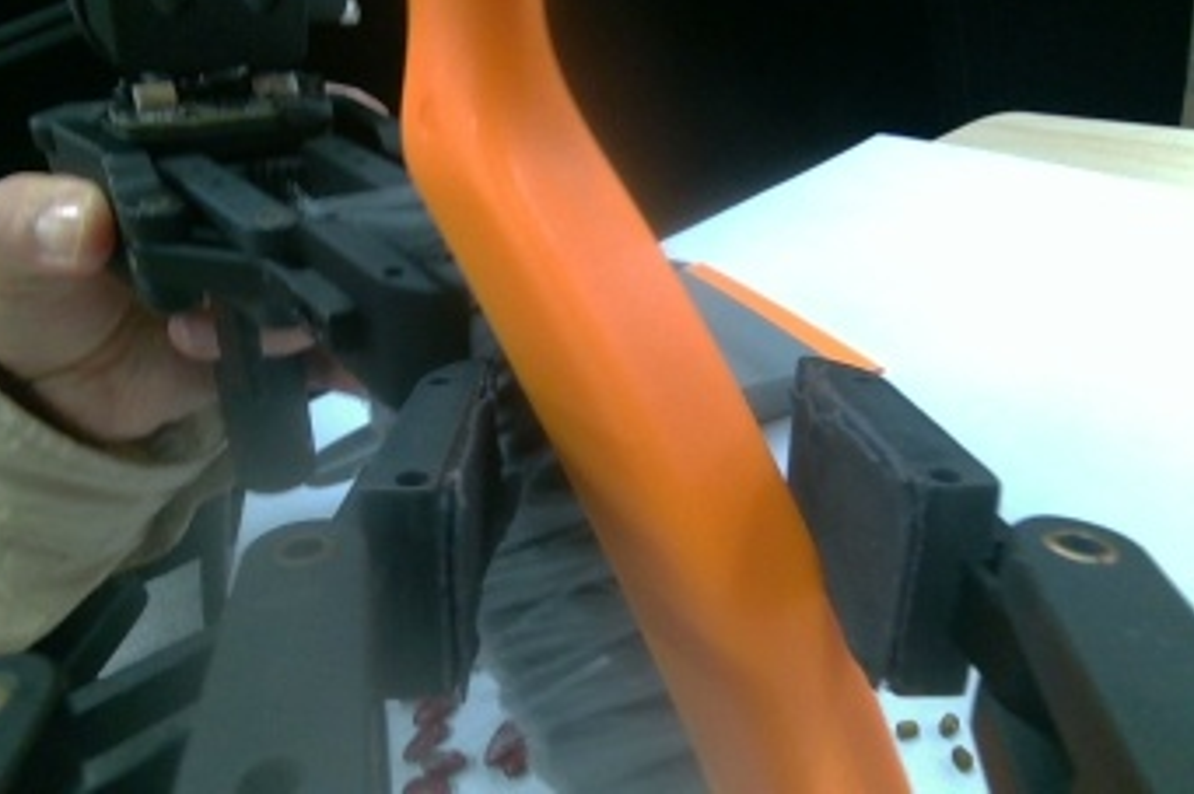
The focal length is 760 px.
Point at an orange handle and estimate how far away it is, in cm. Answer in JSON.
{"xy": [621, 365], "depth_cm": 8.7}
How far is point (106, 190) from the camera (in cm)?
14.8
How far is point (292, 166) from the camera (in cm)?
17.9
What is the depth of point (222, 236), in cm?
13.4
